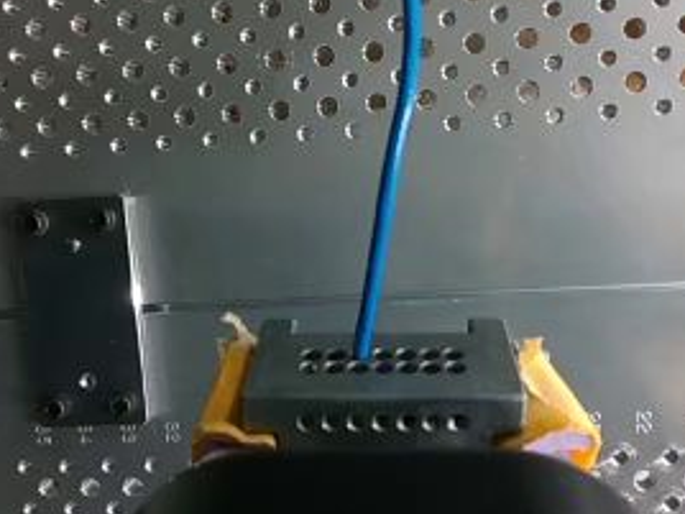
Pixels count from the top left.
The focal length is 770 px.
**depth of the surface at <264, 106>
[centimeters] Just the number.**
31.6

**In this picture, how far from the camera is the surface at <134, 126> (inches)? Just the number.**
12.9

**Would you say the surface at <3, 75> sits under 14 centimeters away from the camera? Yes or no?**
No.

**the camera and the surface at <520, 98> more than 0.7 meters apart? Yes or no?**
No.

